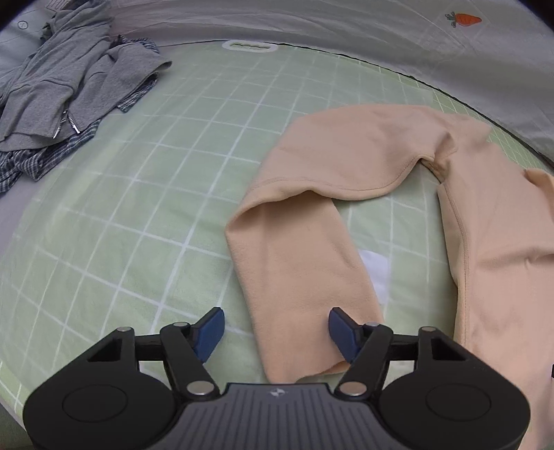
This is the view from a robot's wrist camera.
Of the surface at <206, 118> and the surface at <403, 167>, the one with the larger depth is the surface at <206, 118>.
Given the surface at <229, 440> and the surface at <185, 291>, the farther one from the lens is the surface at <185, 291>.
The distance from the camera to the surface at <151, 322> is 157 mm.
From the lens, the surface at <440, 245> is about 202 mm away.
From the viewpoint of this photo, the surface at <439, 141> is 216 mm away.
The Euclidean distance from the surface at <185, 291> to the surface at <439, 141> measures 282 mm.
